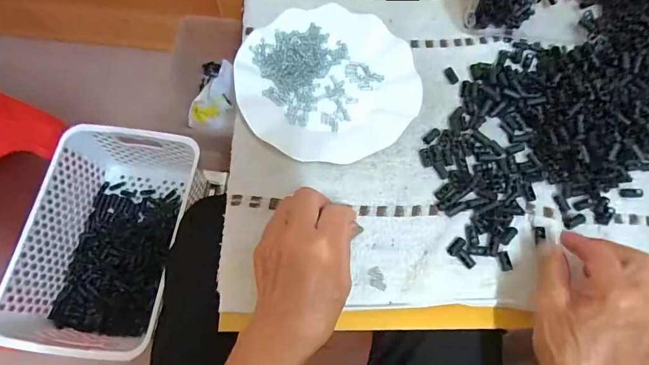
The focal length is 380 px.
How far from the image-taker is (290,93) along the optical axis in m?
0.403

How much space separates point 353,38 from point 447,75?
11.2cm

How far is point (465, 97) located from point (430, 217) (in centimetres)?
14.3

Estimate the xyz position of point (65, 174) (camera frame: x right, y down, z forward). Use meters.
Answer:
(-0.391, -0.012, 0.585)

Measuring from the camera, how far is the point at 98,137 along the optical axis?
1.946 ft

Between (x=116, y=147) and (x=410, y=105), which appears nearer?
(x=410, y=105)

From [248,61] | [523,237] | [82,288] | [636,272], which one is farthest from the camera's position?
[82,288]

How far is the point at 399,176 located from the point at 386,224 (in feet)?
0.170

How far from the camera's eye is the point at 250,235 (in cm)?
35.5

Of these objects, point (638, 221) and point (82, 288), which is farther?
point (82, 288)

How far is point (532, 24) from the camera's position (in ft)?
1.451

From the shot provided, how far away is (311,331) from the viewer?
0.268 metres

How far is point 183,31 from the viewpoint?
2.935 feet

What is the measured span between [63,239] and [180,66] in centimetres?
49.3

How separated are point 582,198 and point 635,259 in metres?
0.092

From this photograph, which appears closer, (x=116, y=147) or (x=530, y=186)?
(x=530, y=186)

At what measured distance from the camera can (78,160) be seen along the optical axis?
608 mm

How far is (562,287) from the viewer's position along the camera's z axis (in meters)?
0.292

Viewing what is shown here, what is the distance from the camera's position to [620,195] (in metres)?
0.373

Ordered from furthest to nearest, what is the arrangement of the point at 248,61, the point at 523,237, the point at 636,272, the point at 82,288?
the point at 82,288 > the point at 248,61 > the point at 523,237 > the point at 636,272

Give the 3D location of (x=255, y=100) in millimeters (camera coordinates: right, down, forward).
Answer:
(-69, -83, 388)

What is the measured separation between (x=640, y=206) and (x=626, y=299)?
166mm

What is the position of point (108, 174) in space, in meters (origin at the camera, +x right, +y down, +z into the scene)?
(-0.374, -0.013, 0.668)
